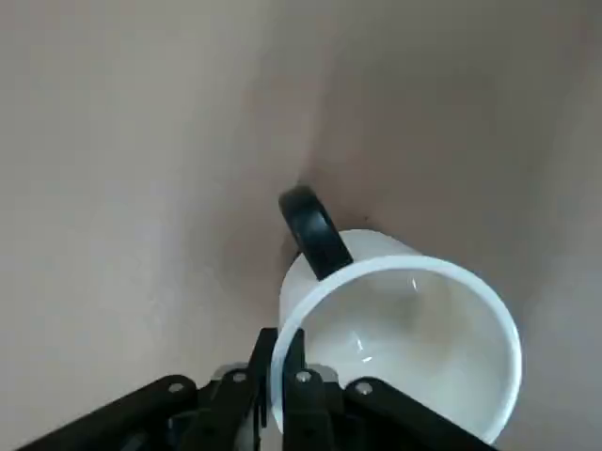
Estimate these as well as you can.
[request] What distance separates the mug near x=401, y=338 from the camera?
1) 581 mm
2) 196 mm
3) 337 mm
[reply] 2
[request] Estimate, in the real 3D scene, the distance from the mug near x=401, y=338 to the surface at x=423, y=285.
1) 60 mm
2) 113 mm
3) 32 mm
[reply] 3
[request] How far from the surface at x=517, y=269 is the surface at x=493, y=67?
1) 119 mm
2) 177 mm
3) 80 mm
[reply] 1
[request] Depth to the surface at x=435, y=137, please.
1) 145 mm
2) 102 mm
3) 205 mm
[reply] 3
[request] Range to the surface at x=113, y=53?
1) 40 mm
2) 87 mm
3) 413 mm
4) 190 mm
[reply] 4
